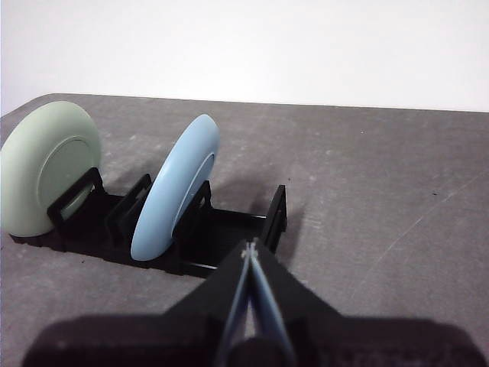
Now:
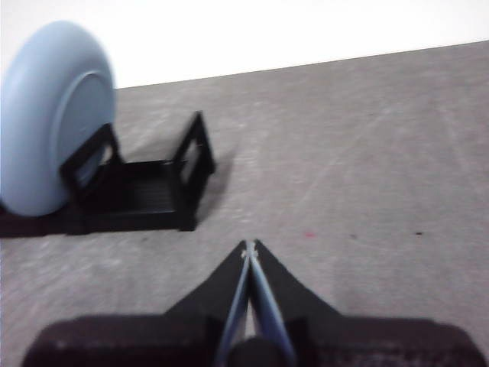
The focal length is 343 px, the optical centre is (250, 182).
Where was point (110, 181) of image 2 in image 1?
[200, 224]
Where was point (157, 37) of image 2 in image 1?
[243, 62]
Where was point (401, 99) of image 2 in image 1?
[468, 181]
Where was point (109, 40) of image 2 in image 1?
[200, 58]
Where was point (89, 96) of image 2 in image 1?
[201, 172]
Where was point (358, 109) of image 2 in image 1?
[424, 184]
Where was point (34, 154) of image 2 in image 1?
[163, 229]
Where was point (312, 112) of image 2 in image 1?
[380, 176]
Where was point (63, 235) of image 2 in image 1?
[164, 270]
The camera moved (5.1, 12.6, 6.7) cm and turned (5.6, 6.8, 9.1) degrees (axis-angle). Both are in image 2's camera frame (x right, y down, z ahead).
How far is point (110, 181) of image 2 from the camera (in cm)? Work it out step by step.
In image 1: (200, 224)
Lens distortion: small
Corrected for the turn = (200, 224) rotated by (-5.6, -6.8, -9.1) degrees = (167, 271)
Shift in y = 271 - 181 = 90 px
Pixels from centre = 271 - 182 = 89 px
Depth = (focal length · move down - pixels from centre · move ahead) / shift = (343 · 12.6 - 89 · 6.7) / 90 = (4321.8 - 596.3) / 90 = 3725.5 / 90 = 41.4 cm
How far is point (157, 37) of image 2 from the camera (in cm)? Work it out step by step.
In image 1: (243, 62)
Lens distortion: small
Corrected for the turn = (243, 62) rotated by (-5.6, -6.8, -9.1) degrees = (187, 103)
Shift in y = 103 - 37 = 66 px
Pixels from centre = 103 - 182 = -79 px
Depth = (focal length · move down - pixels from centre · move ahead) / shift = (343 · 12.6 - (-79) · 6.7) / 66 = (4321.8 - (-529.3)) / 66 = 4851.1 / 66 = 73.5 cm
